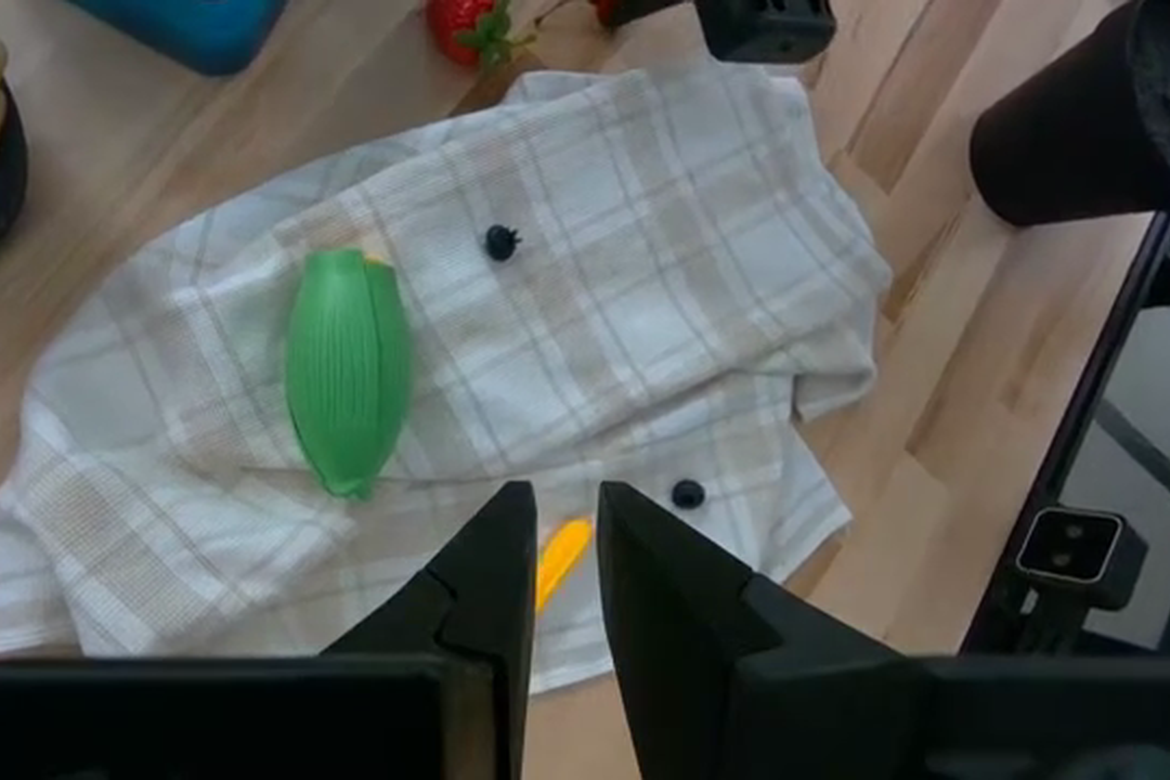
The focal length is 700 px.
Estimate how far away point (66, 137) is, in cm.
27.7
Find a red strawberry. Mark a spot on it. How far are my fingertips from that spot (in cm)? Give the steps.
Where the fingertips would meet: pixel (578, 519), depth: about 11.0 cm
Red strawberry: pixel (469, 50), depth: about 32.5 cm
Forward = object depth - fingertip depth = 32.5 - 11.0 = 21.5 cm
Right of the fingertips: about -3.1 cm
Down from the fingertips: about -18.0 cm
Straight-line distance = sqrt(forward^2 + right^2 + down^2) = sqrt(21.5^2 + (-3.1)^2 + (-18.0)^2) = 28.2 cm
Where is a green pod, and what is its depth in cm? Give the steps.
Location: (347, 380)
Edge pixels: (348, 250), (348, 497)
Size in pixels = 497 - 250 = 247 px
Real size: about 9.0 cm
Distance = focal length * real size / size in pixels = 700 * 9.0 / 247 = 25.5 cm
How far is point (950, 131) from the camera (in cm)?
43.1
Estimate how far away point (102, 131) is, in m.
0.282
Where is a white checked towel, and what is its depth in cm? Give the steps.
Location: (627, 354)
Edge pixels: (23, 424), (877, 292)
Size in pixels = sqrt((877 - 23)^2 + (424 - 292)^2) = 864 px
Real size: about 37.8 cm
Distance = focal length * real size / size in pixels = 700 * 37.8 / 864 = 30.6 cm
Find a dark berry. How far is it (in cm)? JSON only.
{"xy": [501, 239], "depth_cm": 30.2}
